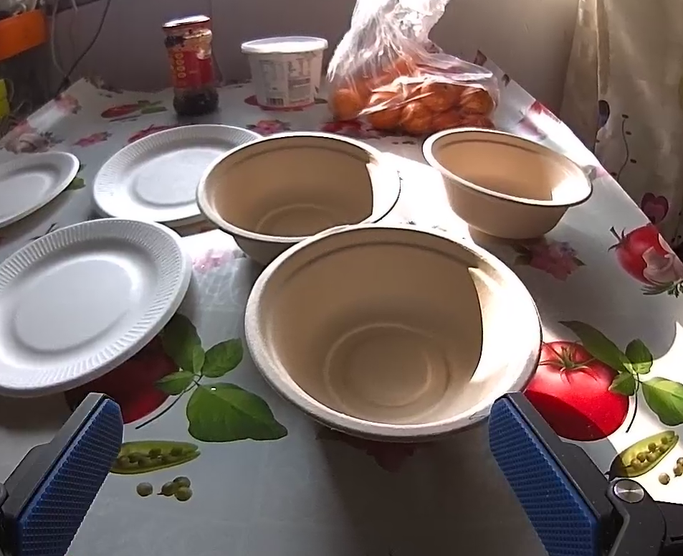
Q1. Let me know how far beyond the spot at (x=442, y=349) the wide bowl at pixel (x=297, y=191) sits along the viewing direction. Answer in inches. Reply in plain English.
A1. Around 3.9in deeper.

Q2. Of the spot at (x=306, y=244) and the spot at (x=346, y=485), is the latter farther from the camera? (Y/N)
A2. N.

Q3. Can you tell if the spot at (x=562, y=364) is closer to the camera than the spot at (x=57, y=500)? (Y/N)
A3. N.

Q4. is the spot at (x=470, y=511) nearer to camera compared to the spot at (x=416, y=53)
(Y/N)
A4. Y.

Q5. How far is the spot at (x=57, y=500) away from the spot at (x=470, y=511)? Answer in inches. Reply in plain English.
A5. My estimate is 6.1in.

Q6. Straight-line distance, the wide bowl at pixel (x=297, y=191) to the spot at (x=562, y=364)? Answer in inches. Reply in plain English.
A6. About 8.8in.

